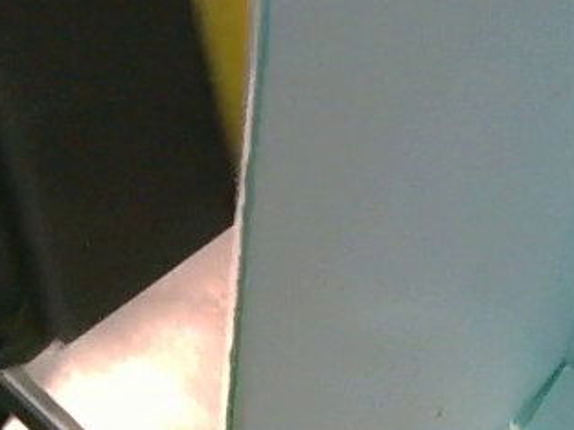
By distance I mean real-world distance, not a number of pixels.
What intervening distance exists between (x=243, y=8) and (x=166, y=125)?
0.02m

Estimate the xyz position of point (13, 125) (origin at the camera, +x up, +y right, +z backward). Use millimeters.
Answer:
(12, -38, -98)

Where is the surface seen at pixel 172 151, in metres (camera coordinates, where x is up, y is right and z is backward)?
(0.009, -0.017, -0.107)

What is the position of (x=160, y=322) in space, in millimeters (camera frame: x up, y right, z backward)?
(-51, -60, -338)

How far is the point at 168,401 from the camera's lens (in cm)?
35.2

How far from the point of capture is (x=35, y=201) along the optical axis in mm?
100

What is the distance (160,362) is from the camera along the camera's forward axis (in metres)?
0.35

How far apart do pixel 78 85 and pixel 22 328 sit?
0.125 ft

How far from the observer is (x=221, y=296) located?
1.019 ft

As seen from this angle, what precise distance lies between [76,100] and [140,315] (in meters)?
0.26

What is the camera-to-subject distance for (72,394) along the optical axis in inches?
15.75

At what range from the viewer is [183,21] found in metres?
0.10

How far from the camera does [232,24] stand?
0.11 m

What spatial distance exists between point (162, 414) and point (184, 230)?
27.2cm

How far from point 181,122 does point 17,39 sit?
1.02 inches

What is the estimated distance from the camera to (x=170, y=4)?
0.10 metres

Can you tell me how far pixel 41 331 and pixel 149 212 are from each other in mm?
26

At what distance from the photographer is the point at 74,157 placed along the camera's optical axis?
101mm
